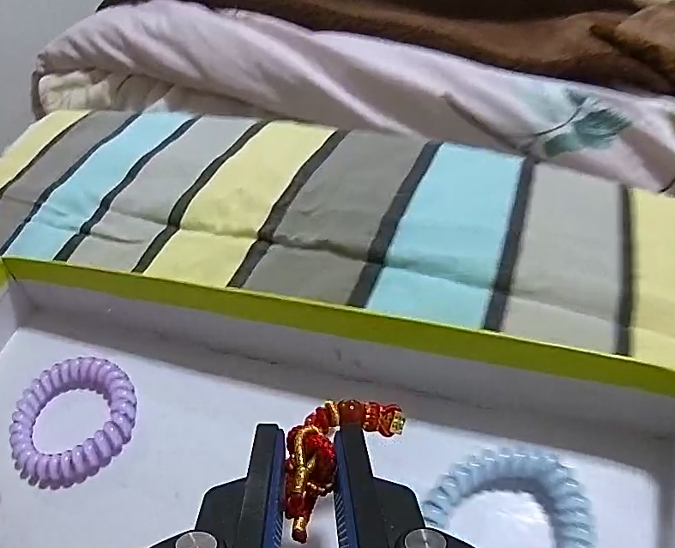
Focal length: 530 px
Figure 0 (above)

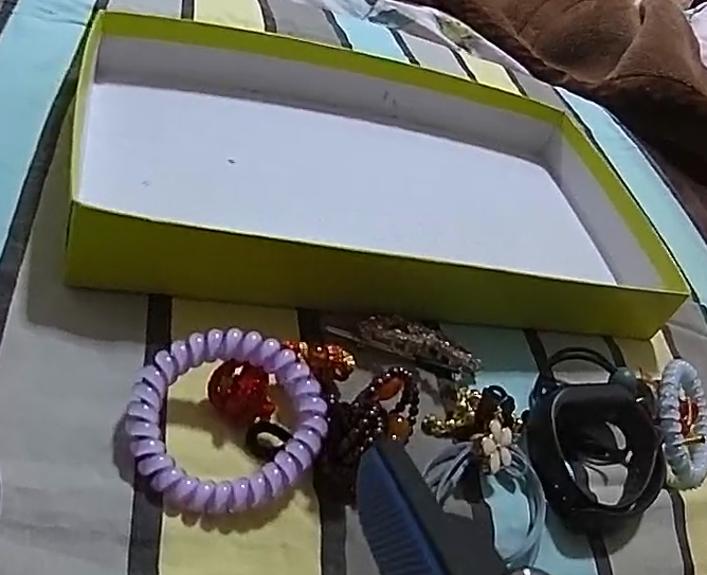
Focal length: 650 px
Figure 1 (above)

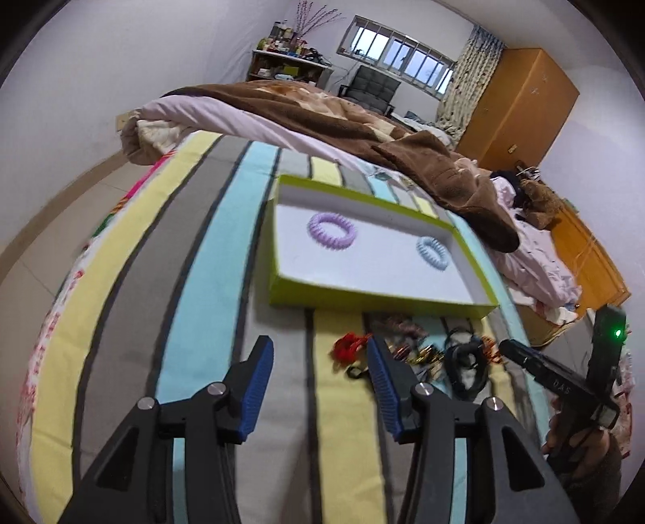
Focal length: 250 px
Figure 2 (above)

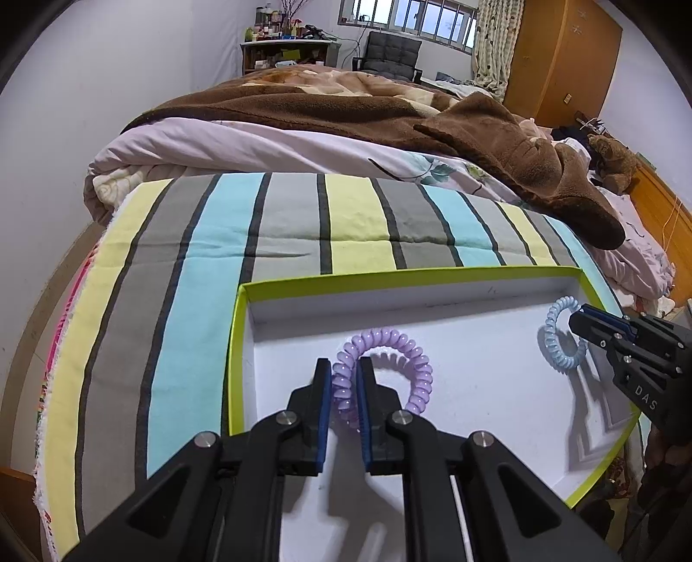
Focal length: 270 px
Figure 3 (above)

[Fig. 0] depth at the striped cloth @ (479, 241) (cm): 21.3
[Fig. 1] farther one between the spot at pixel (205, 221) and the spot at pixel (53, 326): spot at pixel (205, 221)
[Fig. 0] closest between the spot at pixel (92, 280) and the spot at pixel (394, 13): spot at pixel (92, 280)
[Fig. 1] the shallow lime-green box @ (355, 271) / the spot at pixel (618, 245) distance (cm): 19.1
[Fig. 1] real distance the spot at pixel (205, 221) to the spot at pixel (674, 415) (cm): 20.4
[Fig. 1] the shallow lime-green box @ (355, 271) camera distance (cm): 21.8
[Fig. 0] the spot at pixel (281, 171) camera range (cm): 25.7
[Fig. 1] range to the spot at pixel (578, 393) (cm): 22.6
